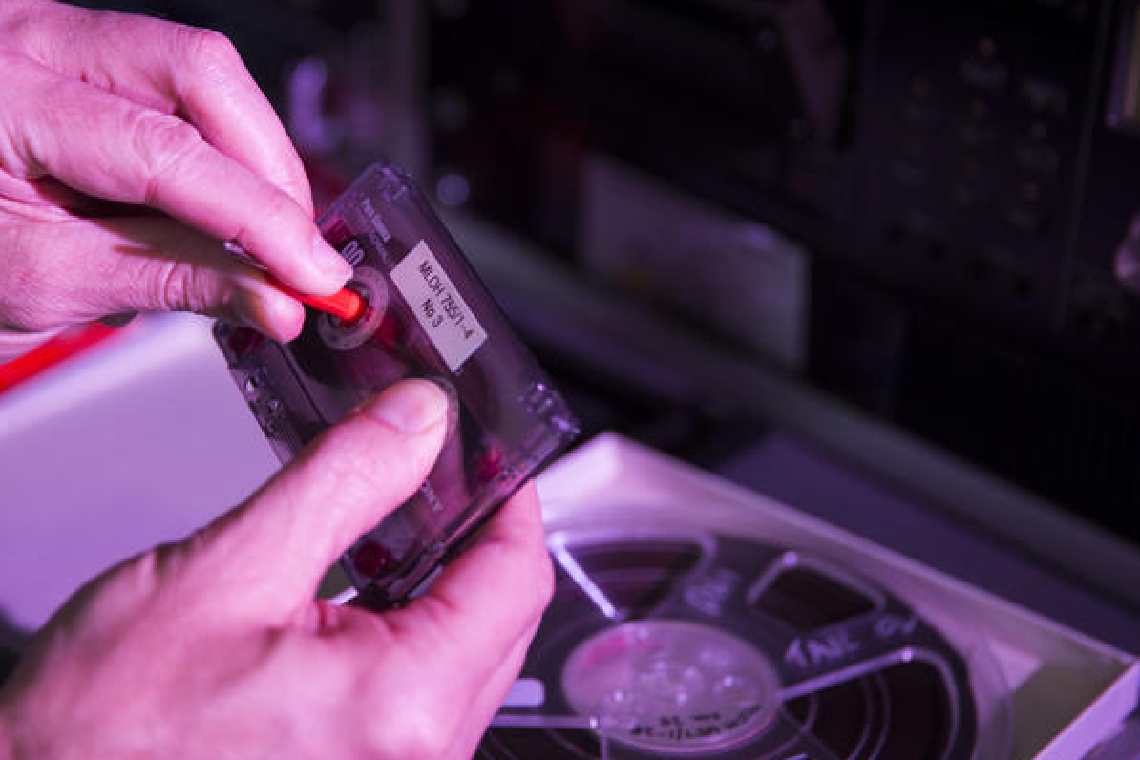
open gripper how much for the cassette tape at 398,348, in millimeters? No need to be exact. Just the number. Answer: 112
Camera distance of the cassette tape at 398,348, in millimeters? No need to be exact. Just the number. Answer: 693
